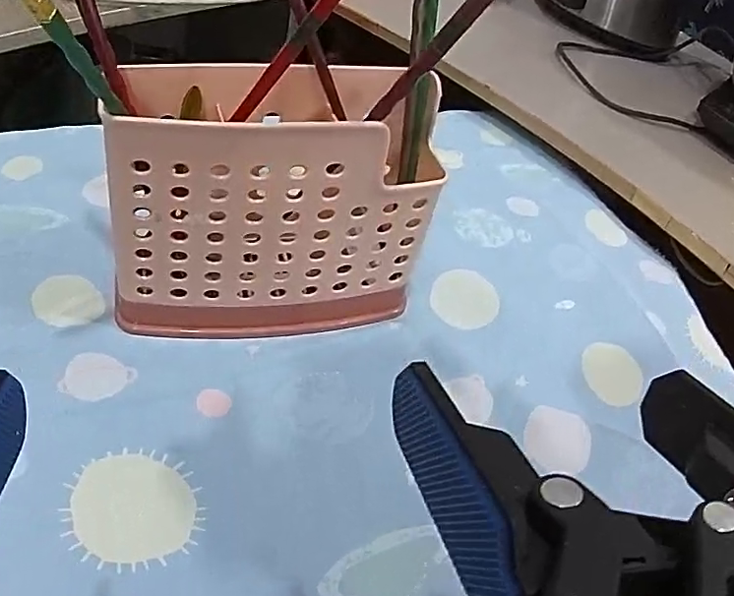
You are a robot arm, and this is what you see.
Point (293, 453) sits 32 centimetres from the camera.
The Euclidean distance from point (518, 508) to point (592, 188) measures 55 centimetres.
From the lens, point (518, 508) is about 8 centimetres away.
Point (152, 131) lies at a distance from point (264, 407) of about 16 centimetres.
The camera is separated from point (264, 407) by 33 centimetres.
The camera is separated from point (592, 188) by 58 centimetres.
